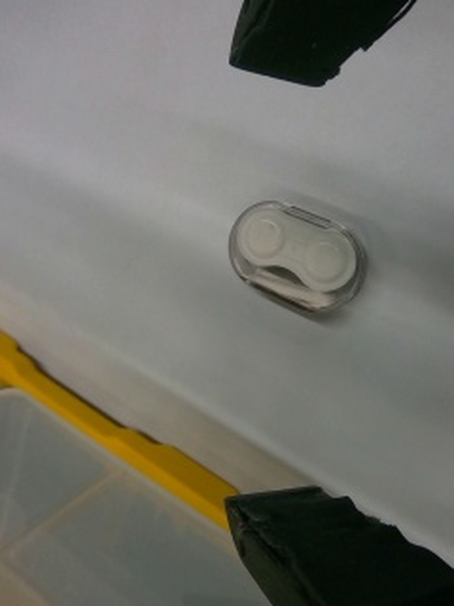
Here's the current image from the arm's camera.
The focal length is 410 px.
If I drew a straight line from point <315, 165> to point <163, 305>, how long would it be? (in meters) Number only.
0.111
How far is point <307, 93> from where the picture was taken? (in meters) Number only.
0.194
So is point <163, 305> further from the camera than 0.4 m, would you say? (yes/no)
no
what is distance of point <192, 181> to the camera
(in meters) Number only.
0.223
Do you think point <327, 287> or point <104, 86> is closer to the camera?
point <327, 287>
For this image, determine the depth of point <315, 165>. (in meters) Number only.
0.195
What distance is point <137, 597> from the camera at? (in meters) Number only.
0.165
